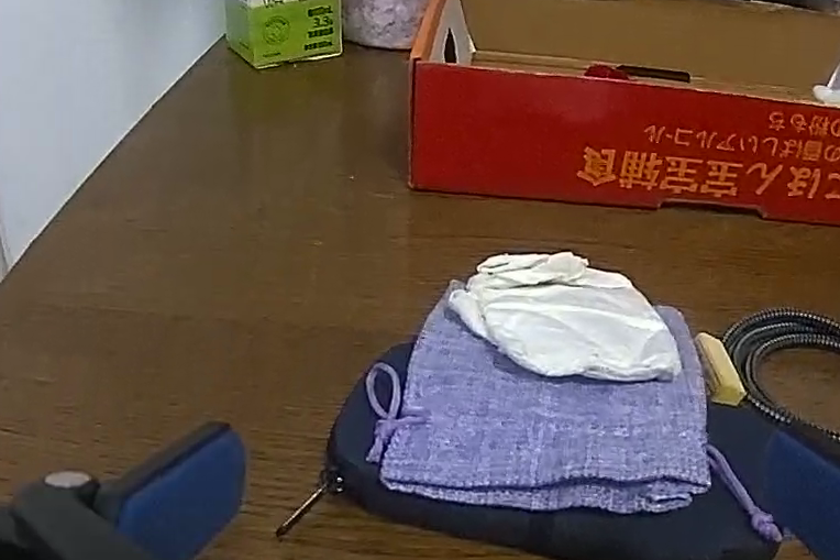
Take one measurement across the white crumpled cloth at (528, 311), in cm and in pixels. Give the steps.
Actual size ~ 8.0 cm
Edges: (448, 306), (664, 322)
Size in pixels = sqrt((664 - 448)**2 + (322 - 306)**2) = 217 px
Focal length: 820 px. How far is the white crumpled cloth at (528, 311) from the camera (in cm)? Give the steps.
Depth = focal length * actual size / size in pixels = 820 * 8.0 / 217 = 30.2 cm
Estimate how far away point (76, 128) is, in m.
0.789
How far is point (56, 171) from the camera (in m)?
0.815
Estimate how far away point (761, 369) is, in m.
0.321
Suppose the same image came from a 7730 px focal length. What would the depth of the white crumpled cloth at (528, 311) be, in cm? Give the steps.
Depth = focal length * actual size / size in pixels = 7730 * 8.0 / 217 = 285.0 cm
